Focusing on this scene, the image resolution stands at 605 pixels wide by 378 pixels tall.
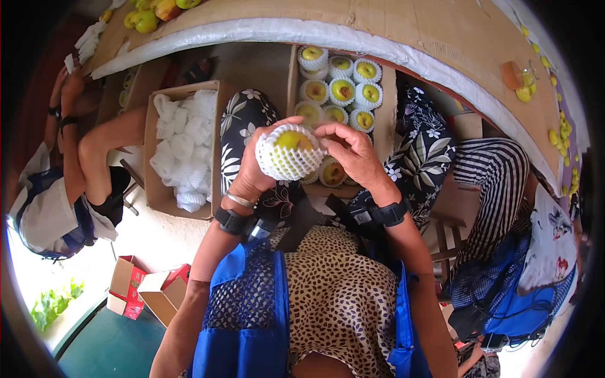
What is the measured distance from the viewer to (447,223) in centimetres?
65.5

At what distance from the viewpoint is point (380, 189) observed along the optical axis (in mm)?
263

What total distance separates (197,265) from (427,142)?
1.635 ft

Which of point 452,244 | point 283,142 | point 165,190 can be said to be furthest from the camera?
point 452,244

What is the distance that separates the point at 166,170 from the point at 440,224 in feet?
3.414

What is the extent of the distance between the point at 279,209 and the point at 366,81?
422mm

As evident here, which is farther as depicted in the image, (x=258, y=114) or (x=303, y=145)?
(x=258, y=114)

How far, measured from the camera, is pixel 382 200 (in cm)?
27.5

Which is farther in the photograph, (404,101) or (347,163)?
(404,101)

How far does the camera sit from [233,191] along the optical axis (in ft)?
0.915

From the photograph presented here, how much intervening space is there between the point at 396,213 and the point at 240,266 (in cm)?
23.2

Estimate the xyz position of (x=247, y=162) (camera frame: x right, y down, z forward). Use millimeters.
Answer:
(-76, -47, 267)

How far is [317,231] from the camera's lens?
0.329 meters

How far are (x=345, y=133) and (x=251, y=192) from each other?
164mm

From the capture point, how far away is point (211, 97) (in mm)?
463

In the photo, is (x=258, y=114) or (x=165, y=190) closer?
(x=258, y=114)

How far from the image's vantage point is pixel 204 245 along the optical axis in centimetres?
27.9

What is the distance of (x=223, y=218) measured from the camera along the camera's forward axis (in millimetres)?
279

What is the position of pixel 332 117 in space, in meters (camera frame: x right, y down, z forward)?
(0.096, -0.234, 0.540)

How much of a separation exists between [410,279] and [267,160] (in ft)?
0.898

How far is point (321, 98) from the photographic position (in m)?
0.493

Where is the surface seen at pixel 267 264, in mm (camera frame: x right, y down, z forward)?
(-39, 82, 221)

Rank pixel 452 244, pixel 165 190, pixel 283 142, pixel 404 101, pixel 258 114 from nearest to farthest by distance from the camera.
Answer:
pixel 283 142 → pixel 258 114 → pixel 404 101 → pixel 165 190 → pixel 452 244
